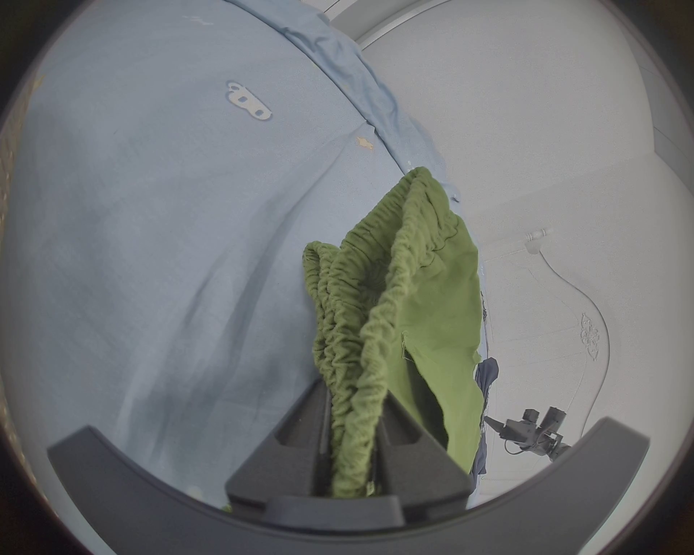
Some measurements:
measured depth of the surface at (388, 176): 11.1in
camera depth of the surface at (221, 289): 2.9in
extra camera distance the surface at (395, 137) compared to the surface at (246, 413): 10.9in
